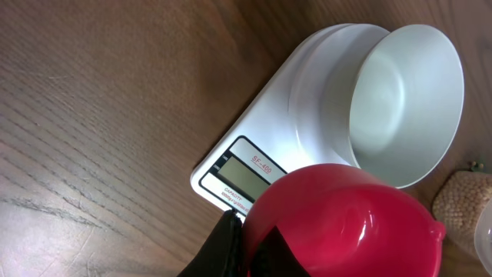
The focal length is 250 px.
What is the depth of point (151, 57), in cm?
18.6
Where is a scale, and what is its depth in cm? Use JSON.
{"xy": [258, 152], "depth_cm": 21.2}
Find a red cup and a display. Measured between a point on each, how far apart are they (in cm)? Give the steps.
Red cup: pixel (359, 230), depth ≈ 10.4 cm
Display: pixel (234, 171), depth ≈ 21.1 cm
Difference in the image plane ≈ 5.9 cm
Depth difference = 21.1 - 10.4 = 10.7 cm
Straight-line distance = √(difference in the image plane² + depth difference²) = √(5.9² + 10.7²) = 12.2 cm
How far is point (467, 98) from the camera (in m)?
0.340
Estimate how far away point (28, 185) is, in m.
0.173
